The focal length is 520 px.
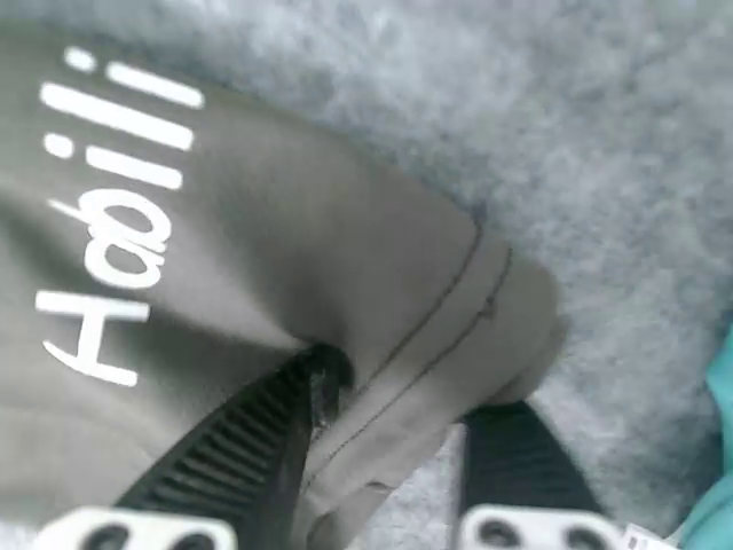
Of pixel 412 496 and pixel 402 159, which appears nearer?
pixel 402 159

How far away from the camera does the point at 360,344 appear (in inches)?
4.81

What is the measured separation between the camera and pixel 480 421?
0.334 ft

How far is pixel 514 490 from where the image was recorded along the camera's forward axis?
0.083 metres

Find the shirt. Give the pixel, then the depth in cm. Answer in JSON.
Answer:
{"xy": [229, 265], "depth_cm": 11.7}

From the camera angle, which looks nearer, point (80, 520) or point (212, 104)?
point (80, 520)

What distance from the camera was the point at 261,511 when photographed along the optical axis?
8.1cm

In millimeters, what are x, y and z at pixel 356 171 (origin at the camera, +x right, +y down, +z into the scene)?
(-1, -20, 106)

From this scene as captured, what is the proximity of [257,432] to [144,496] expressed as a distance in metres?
0.023

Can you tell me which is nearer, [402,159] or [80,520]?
[80,520]

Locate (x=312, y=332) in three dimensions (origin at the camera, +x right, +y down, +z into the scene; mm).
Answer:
(-12, 15, 124)

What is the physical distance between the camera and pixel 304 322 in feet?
0.403

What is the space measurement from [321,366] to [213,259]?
34mm

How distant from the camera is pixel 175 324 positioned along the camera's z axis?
126 millimetres

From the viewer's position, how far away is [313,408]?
0.116 metres

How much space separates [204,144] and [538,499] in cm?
8.8

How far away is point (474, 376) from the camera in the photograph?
115mm

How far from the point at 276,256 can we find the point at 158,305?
3.3 cm
